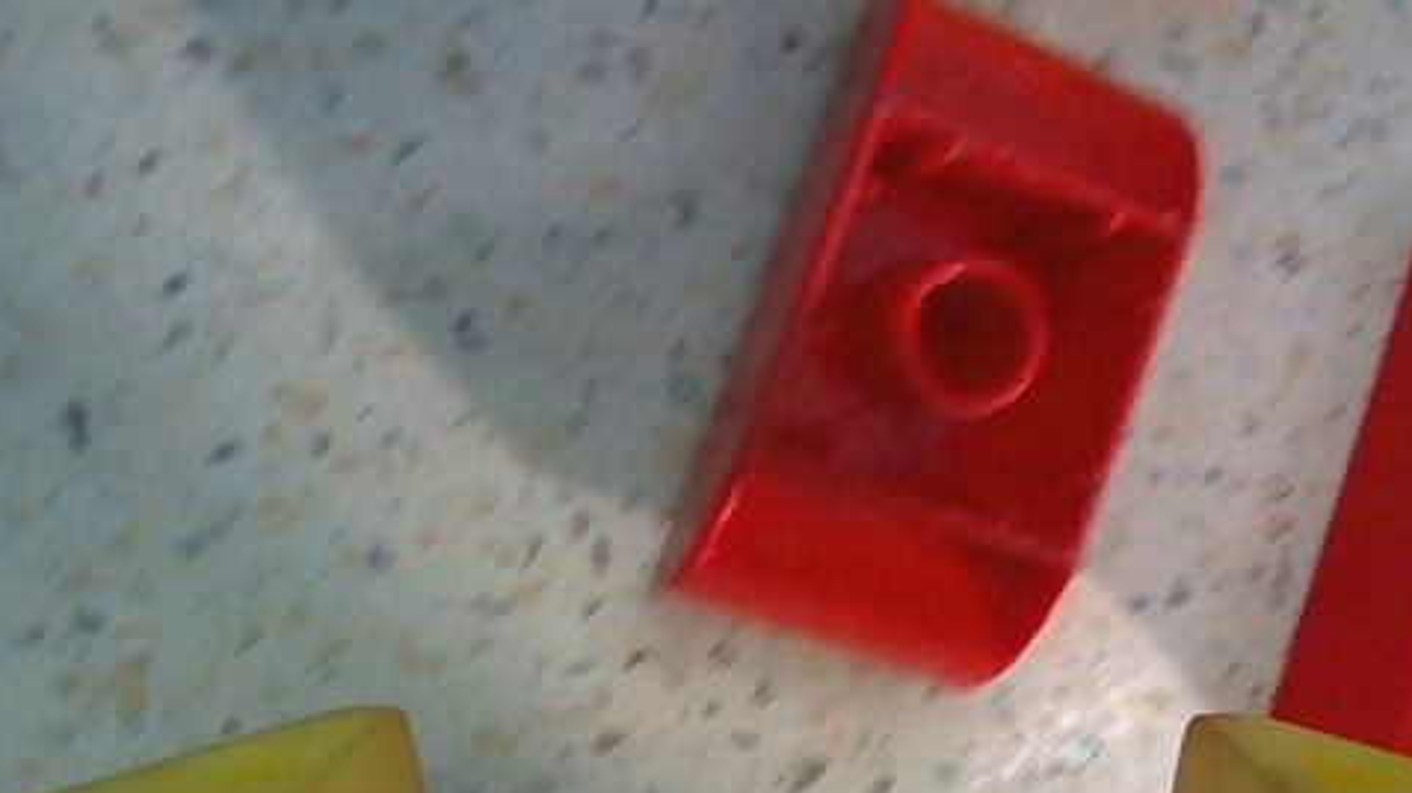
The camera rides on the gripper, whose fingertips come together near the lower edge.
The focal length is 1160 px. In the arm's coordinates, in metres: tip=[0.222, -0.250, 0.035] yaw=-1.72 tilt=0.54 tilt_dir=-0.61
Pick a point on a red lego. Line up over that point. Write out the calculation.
Red lego: at (951, 326)
Spot straight below the gripper: (734, 693)
Gap right in the image: about 0.015 m
Gap up in the image: about 0.037 m
Image right, in the arm's axes = (cos(yaw), sin(yaw)) = (cos(-1.72), sin(-1.72)) = (-0.149, -0.989)
Image up, in the arm's axes = (-sin(yaw), cos(yaw)) = (0.989, -0.149)
Move = gap right * image right + gap up * image up = 0.015 * (-0.149, -0.989) + 0.037 * (0.989, -0.149) = (0.034, -0.020) m
New position = tip + move = (0.222, -0.250) + (0.034, -0.020) = (0.256, -0.270) m
Distance to move = sqrt(0.034^2 + (-0.020)^2) = 0.039 m
Lined up before the move (within 0.02 m)? 0.039 >= 0.02, so no
